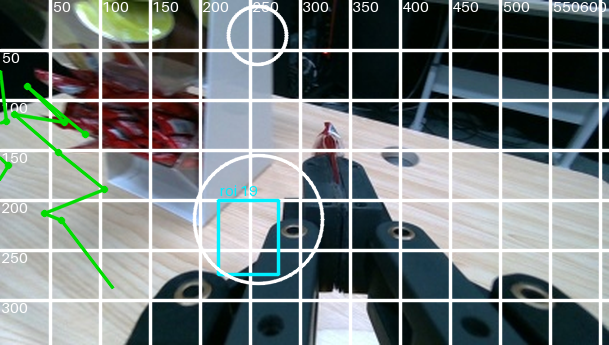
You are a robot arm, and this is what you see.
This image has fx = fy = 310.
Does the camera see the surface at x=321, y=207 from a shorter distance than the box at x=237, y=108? Yes
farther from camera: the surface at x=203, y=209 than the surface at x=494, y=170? No
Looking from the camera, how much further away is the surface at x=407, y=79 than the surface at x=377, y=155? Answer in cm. 137 cm
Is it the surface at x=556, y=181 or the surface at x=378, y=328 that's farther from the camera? The surface at x=556, y=181
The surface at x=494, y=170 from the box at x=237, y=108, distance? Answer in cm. 33 cm
